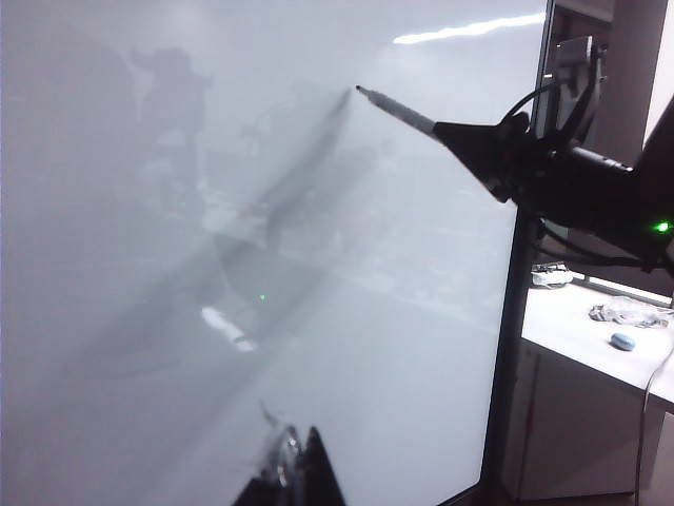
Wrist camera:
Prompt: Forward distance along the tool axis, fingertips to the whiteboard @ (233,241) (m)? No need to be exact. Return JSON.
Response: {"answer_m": 0.32}

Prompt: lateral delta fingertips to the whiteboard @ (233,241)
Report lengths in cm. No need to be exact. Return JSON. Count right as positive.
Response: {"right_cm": -10}

